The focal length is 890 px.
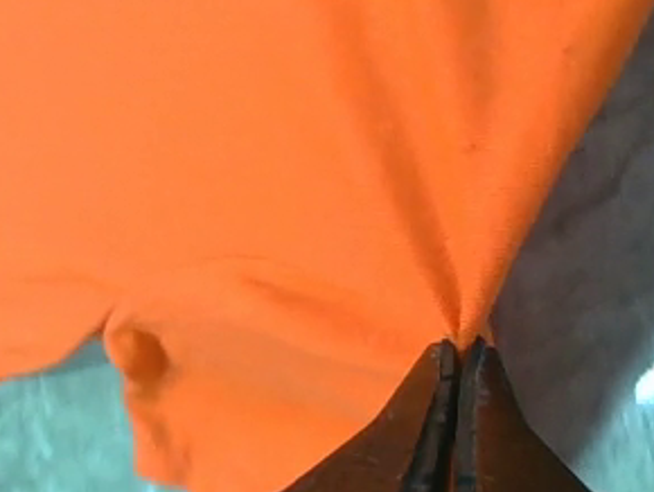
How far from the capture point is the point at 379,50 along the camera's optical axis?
0.230m

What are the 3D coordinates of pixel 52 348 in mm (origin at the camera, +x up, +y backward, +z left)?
(-40, -366, 104)

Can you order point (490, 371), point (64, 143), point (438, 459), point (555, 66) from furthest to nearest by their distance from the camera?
point (64, 143) → point (555, 66) → point (490, 371) → point (438, 459)

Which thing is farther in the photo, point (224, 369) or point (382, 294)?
point (224, 369)

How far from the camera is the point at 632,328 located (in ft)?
0.666

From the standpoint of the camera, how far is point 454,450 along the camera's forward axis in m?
0.099

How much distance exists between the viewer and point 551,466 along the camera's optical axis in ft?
0.292

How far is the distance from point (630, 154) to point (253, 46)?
4.66 inches

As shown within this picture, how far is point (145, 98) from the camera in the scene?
30.0 centimetres

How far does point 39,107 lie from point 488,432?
0.272 meters

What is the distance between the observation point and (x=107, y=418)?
1.215 feet

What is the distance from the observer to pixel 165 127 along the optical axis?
11.67 inches

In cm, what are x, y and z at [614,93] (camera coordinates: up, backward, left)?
(3.5, -19.6, -6.6)

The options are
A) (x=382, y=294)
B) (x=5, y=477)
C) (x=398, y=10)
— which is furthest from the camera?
(x=5, y=477)

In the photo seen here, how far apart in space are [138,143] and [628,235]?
17.1 cm

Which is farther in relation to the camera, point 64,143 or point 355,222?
point 64,143

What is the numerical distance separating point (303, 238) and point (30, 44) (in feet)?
0.430

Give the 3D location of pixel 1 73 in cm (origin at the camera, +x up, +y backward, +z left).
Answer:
(6.2, -34.3, 11.4)

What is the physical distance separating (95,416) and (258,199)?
147mm

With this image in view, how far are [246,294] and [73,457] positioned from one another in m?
0.155

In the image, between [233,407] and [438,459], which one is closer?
[438,459]

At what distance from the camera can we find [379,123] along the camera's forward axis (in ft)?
0.773

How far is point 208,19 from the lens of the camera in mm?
273
